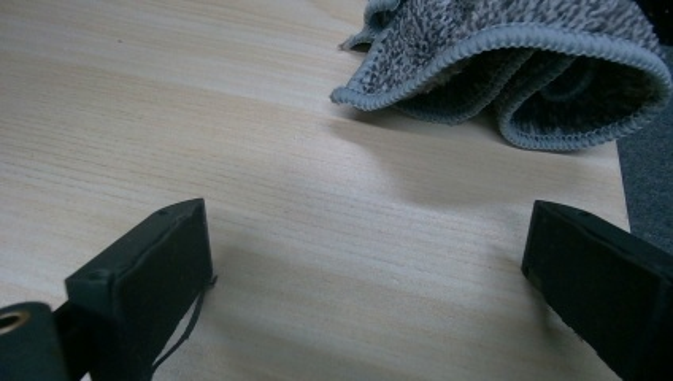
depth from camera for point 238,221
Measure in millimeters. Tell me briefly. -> From the viewpoint of this photo, point 238,221 is 105mm away.
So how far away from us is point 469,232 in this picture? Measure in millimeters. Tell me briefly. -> The depth at point 469,232 is 103mm.
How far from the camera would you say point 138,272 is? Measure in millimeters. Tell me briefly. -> The distance between the lens and point 138,272 is 55mm.
